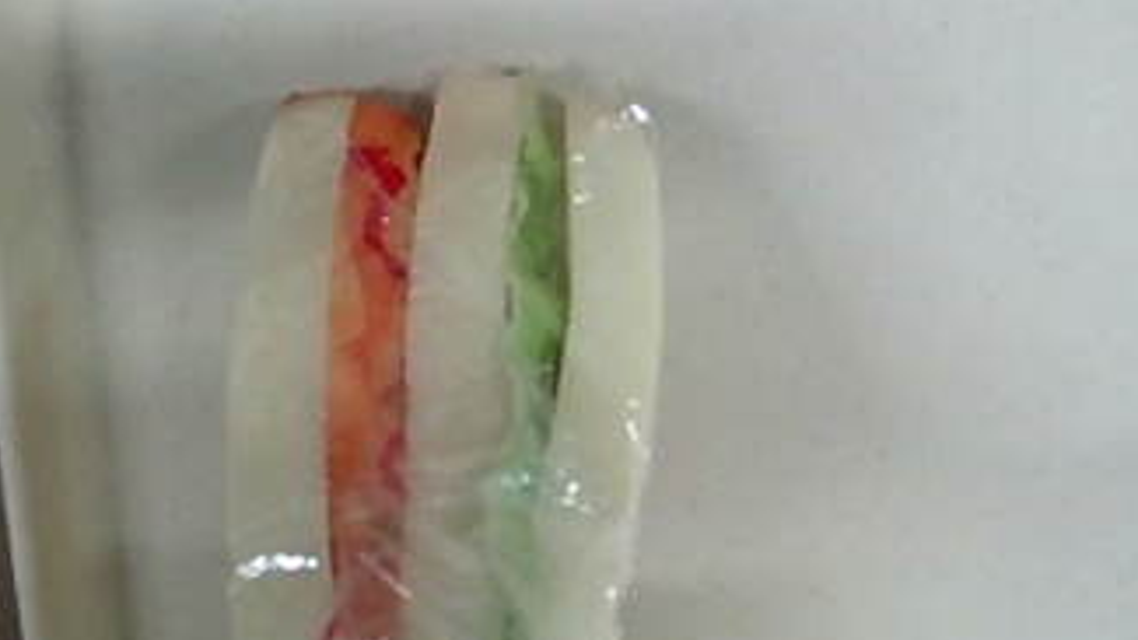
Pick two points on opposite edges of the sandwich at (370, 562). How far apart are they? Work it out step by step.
True size ≈ 4.1 cm
Edges: (230, 555), (628, 575)
Size in pixels = √((628 − 230)² + (575 − 555)²) = 399 px
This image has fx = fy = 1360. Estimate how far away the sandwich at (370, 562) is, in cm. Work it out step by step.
Distance = focal length × true size ÷ size in pixels = 1360 × 4.1 ÷ 399 = 14.0 cm
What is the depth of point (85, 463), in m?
0.21
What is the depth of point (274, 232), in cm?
16.5
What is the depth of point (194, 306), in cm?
20.2
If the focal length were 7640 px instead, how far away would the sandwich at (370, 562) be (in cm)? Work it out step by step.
Distance = focal length × true size ÷ size in pixels = 7640 × 4.1 ÷ 399 = 78.5 cm
